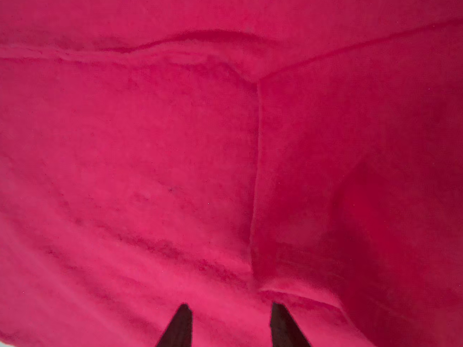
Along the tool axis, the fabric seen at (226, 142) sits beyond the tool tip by 0.056 m.
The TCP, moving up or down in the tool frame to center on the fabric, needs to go 0.048 m up.
